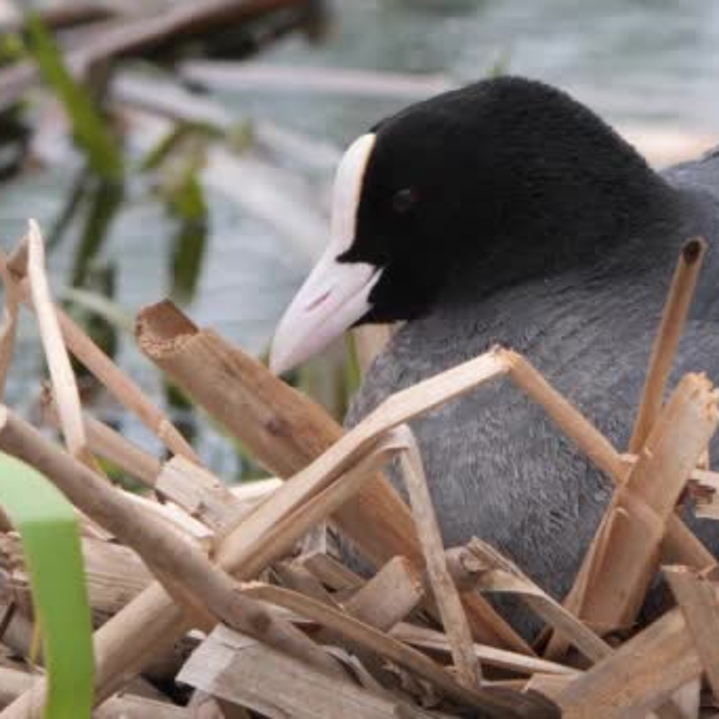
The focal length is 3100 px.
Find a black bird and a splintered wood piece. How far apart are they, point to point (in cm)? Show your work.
Black bird: pixel (600, 286), depth ≈ 71.2 cm
Splintered wood piece: pixel (305, 434), depth ≈ 59.9 cm
Offset across the image ≈ 6.9 cm
Depth offset = 71.2 - 59.9 = 11.3 cm
Total distance = sqrt(offset across the image^2 + depth offset^2) = sqrt(6.9^2 + 11.3^2) = 13.2 cm
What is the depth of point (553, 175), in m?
0.726
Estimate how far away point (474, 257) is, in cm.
73.4
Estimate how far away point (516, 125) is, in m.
0.725
